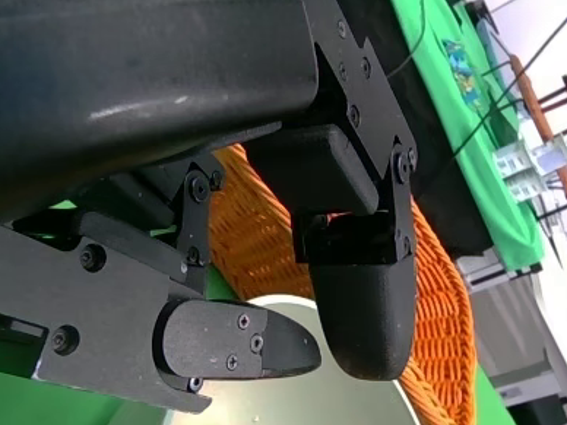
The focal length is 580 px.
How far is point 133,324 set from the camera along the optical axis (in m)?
0.095

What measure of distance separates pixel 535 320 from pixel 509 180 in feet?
1.101

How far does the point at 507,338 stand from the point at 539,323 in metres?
0.089

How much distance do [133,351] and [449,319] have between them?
448 mm

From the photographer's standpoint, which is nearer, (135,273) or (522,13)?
(135,273)

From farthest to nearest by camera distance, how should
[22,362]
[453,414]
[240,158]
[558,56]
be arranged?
1. [558,56]
2. [453,414]
3. [240,158]
4. [22,362]

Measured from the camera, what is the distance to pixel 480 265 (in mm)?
1033

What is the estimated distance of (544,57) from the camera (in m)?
1.866

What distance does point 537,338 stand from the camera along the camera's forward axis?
3.815 feet

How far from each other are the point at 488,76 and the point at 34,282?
4.351 feet

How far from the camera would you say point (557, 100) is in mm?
1256

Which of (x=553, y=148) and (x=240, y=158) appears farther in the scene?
(x=553, y=148)

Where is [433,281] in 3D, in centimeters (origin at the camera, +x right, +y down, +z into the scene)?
(13.9, 6.4, 51.9)

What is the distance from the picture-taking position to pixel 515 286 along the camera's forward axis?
1.108m

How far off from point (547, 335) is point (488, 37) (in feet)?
2.782

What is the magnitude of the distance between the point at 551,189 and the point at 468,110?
240mm

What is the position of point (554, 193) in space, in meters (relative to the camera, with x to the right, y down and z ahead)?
(0.529, -0.038, 1.083)

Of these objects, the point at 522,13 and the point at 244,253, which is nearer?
the point at 244,253

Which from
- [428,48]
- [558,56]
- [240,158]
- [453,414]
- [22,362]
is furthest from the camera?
[558,56]

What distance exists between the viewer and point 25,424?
236mm

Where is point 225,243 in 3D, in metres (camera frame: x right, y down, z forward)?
(-0.034, 0.019, 0.351)

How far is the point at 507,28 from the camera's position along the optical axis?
192.6cm

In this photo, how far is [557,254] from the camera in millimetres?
1445
